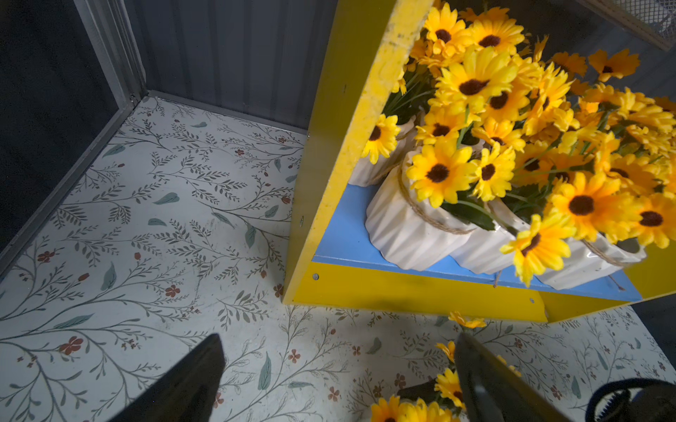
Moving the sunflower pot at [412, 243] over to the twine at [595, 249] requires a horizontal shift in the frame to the right.
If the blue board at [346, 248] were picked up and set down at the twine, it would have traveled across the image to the right.
